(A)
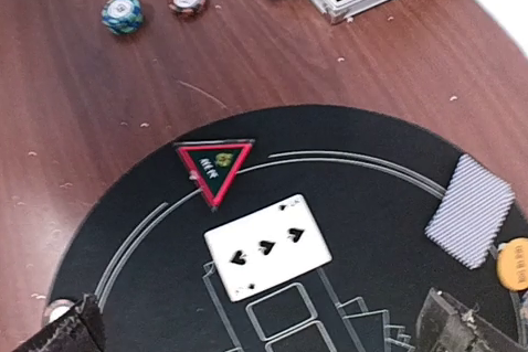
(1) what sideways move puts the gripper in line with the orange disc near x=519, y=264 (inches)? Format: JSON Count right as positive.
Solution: {"right_in": 9.3}
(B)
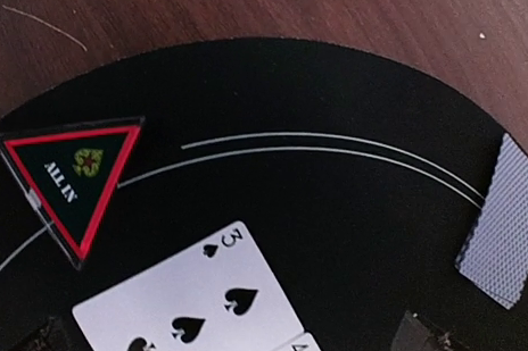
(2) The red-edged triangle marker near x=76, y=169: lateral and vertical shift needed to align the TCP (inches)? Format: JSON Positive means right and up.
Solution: {"right_in": -2.6, "up_in": 0.6}
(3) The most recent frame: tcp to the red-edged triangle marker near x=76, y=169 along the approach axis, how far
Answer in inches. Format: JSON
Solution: {"result_in": 2.8}
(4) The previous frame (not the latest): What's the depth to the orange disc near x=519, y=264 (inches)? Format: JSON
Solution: {"result_in": 10.6}
